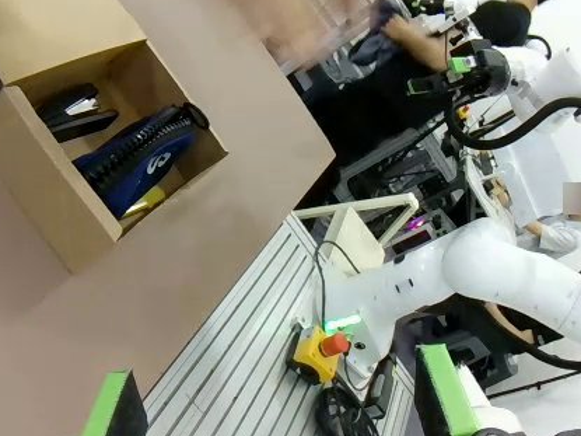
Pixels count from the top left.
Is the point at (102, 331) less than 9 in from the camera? No
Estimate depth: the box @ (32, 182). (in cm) Looks like 43.8 cm.
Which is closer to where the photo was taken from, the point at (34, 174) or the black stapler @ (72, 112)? the point at (34, 174)
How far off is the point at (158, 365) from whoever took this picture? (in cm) Roughly 51.6 cm from the viewpoint.
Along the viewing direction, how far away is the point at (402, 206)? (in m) Looks like 1.573 m.
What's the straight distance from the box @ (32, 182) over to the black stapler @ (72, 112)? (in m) It's about 0.129 m.
